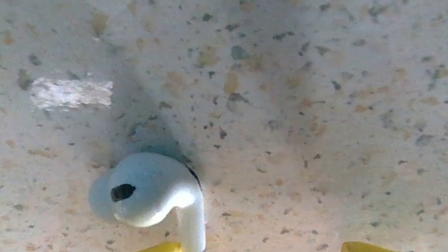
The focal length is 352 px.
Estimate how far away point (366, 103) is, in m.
0.07
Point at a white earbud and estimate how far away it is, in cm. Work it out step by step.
Location: (150, 192)
Edge pixels: (144, 227), (174, 159)
Apparent size = sqrt((174 - 144)**2 + (227 - 159)**2) = 74 px
True size ~ 1.5 cm
Distance from the camera = focal length * true size / apparent size = 352 * 1.5 / 74 = 7.1 cm
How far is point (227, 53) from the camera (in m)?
0.07
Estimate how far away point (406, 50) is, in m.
0.07
